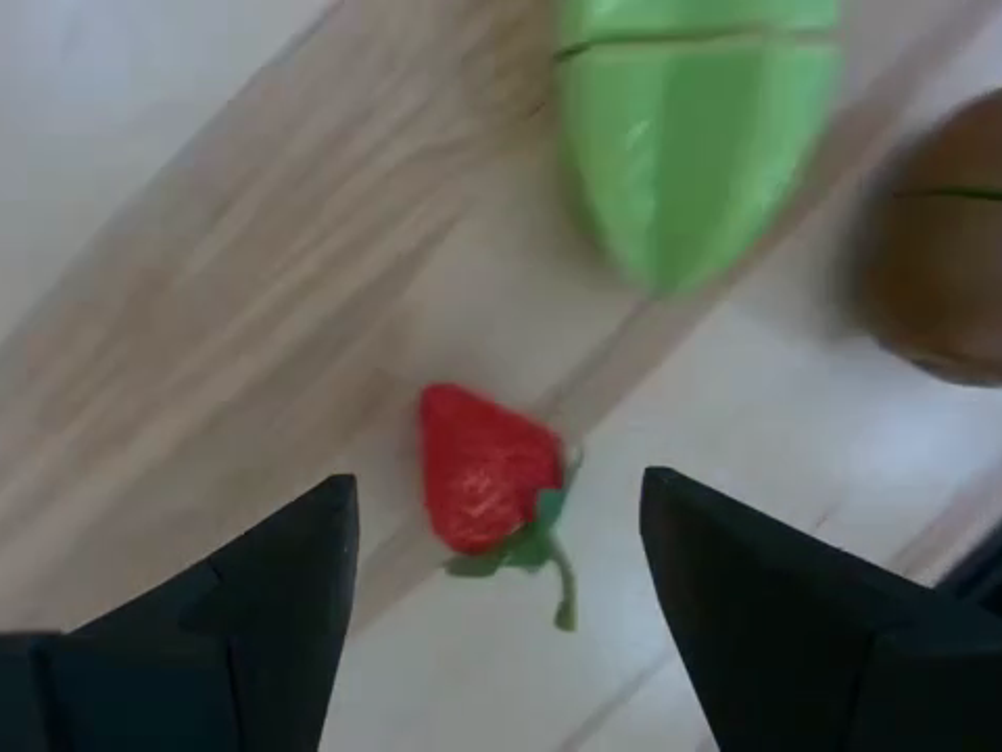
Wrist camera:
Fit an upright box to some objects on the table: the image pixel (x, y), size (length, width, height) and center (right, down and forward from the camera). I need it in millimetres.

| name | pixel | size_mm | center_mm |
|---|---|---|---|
| red toy strawberry | [495, 479] | [45, 27, 30] | [-4, 25, 143] |

